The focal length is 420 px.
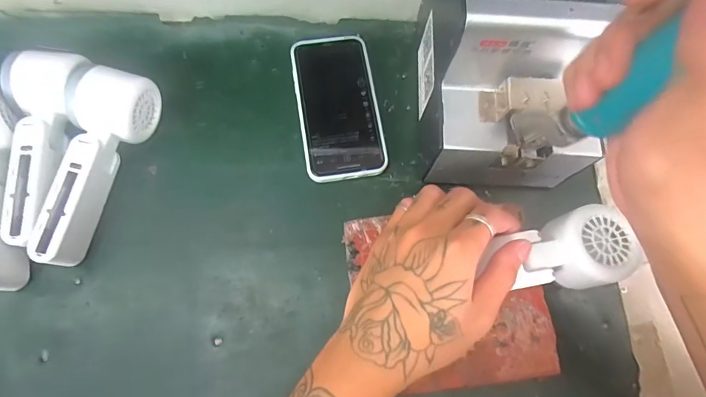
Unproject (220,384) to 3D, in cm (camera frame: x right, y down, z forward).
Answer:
(-10.2, 14.4, 32.7)

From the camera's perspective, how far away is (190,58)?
41.3 centimetres

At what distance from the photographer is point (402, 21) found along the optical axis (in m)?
0.439

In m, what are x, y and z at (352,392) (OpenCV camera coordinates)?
(0.000, 0.114, 0.248)

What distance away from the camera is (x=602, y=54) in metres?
0.202

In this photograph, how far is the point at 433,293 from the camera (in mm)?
252

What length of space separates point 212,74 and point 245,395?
28.9cm

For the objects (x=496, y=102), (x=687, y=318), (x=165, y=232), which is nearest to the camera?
(x=687, y=318)

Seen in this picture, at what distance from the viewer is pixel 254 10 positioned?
43.2 centimetres

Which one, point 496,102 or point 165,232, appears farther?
point 165,232

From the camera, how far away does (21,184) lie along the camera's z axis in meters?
0.330

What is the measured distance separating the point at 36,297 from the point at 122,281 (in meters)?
0.067

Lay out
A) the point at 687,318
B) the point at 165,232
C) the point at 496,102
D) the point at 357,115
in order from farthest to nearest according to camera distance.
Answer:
1. the point at 357,115
2. the point at 165,232
3. the point at 496,102
4. the point at 687,318

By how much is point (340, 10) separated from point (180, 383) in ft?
1.224

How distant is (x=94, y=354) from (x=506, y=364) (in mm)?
310

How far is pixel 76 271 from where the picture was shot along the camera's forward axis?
35.0 centimetres

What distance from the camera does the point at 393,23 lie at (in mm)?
437

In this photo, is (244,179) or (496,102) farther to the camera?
(244,179)

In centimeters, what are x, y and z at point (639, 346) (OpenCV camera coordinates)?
(23.6, 12.2, 34.8)

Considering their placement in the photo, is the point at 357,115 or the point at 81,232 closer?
the point at 81,232

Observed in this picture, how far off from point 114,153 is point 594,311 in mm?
432

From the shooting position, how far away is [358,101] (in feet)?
1.313
